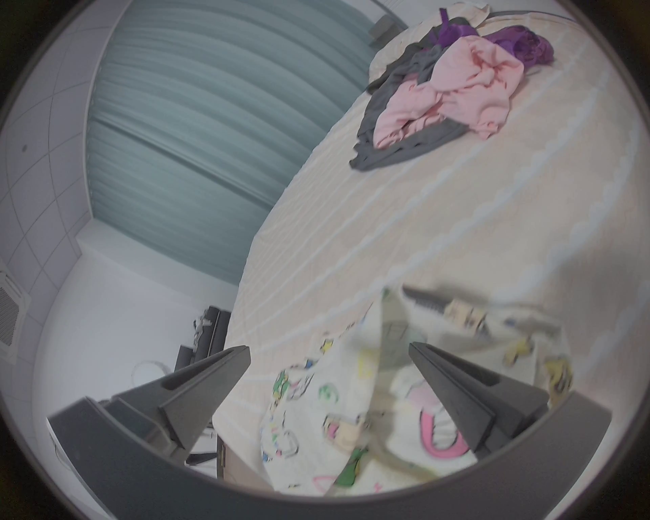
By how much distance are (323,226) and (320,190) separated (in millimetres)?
196

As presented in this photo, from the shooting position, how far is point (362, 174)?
35.8 centimetres

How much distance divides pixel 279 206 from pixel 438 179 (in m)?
1.05

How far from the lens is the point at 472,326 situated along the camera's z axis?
8.7 cm

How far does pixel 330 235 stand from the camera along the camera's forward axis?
360 millimetres

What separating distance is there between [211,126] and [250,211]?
85.4 centimetres

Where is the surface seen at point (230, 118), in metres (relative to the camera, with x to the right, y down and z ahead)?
(-0.729, -1.107, 1.021)

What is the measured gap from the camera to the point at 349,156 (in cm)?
46.3

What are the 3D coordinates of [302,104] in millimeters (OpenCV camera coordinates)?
(-160, -1149, 1015)

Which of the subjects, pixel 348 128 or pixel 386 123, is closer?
pixel 386 123

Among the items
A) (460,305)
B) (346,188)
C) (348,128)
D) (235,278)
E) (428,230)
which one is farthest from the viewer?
(235,278)

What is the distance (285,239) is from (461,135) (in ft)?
1.89

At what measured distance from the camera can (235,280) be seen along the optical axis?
96.66 inches

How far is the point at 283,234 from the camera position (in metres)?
0.70

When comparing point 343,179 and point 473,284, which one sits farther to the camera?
point 343,179

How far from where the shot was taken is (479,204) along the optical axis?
0.441ft

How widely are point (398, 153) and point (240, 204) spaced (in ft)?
5.48

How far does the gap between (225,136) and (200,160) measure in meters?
0.33

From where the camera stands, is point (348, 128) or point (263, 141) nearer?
point (348, 128)

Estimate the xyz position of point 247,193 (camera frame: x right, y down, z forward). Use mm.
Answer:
(-724, -638, 1507)

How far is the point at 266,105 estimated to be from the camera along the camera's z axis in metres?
1.00

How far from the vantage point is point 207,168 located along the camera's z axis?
1279mm

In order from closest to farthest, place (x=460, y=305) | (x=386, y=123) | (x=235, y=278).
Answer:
(x=460, y=305) → (x=386, y=123) → (x=235, y=278)
